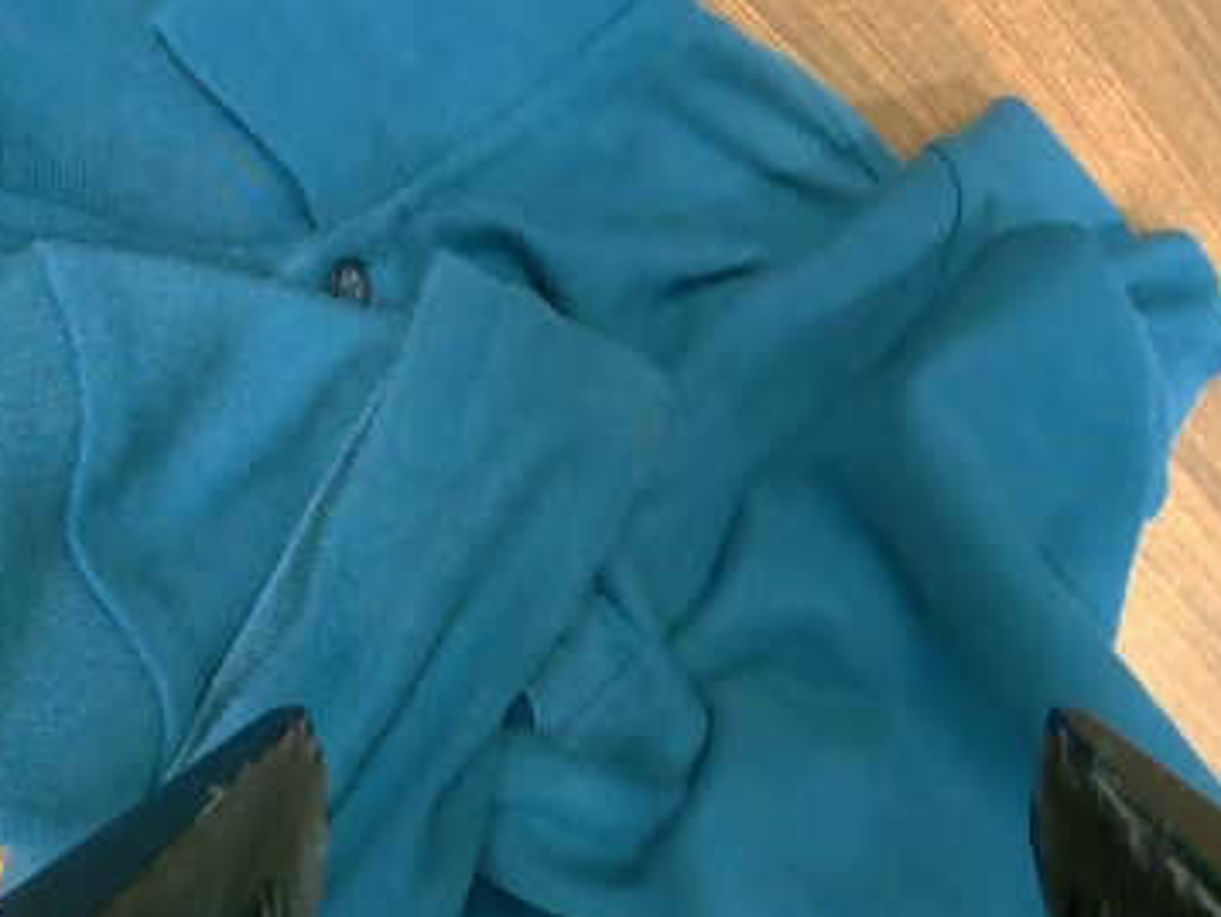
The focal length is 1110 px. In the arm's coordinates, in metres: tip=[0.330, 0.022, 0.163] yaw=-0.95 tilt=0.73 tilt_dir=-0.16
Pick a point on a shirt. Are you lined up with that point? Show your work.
Shirt: at (446, 337)
Where the gripper would land if lowered straight down: (291, 562)
Error right in the picture: about 0.033 m
Error up in the picture: about 0.046 m
Picture right, in the arm's axes = (cos(yaw), sin(yaw)) = (cos(-0.95), sin(-0.95)) = (0.582, -0.813)
Picture up, in the arm's axes = (-sin(yaw), cos(yaw)) = (0.813, 0.582)
Move = error right * picture right + error up * picture up = 0.033 * (0.582, -0.813) + 0.046 * (0.813, 0.582) = (0.057, 0.000) m
Goal = tip + move = (0.330, 0.022) + (0.057, 0.000) = (0.387, 0.022) m
Length of the move = sqrt(0.057^2 + 0.000^2) = 0.057 m
Lined up (within 0.02 m)? 0.057 >= 0.02, so no
